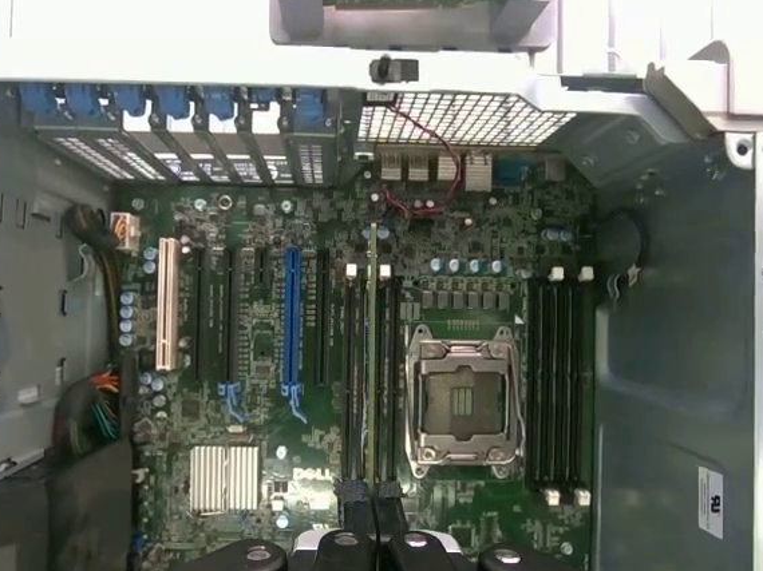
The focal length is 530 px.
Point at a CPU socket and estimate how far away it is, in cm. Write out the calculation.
Position in the image: (465, 415)
Edge pixels: (465, 340), (465, 464)
Size in pixels = 464 - 340 = 124 px
True size ≈ 8.4 cm
Distance = focal length × true size / size in pixels = 530 × 8.4 / 124 = 35.9 cm
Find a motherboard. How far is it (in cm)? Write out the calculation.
Position in the image: (327, 336)
Edge pixels: (141, 369), (591, 356)
Size in pixels = √((591 - 141)² + (369 - 356)²) = 450 px
True size ≈ 30.5 cm
Distance = focal length × true size / size in pixels = 530 × 30.5 / 450 = 35.9 cm
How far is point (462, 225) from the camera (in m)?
0.361
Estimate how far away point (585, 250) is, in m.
0.364
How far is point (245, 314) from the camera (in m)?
0.357
